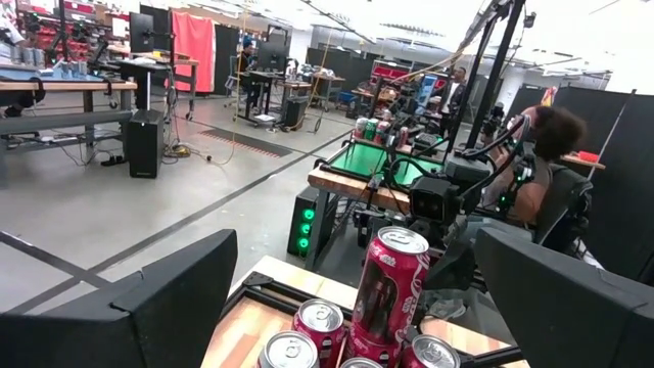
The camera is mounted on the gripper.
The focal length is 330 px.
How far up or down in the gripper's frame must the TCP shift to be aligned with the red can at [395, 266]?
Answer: 133 millimeters down.
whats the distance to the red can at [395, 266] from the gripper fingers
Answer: Around 238 millimeters.
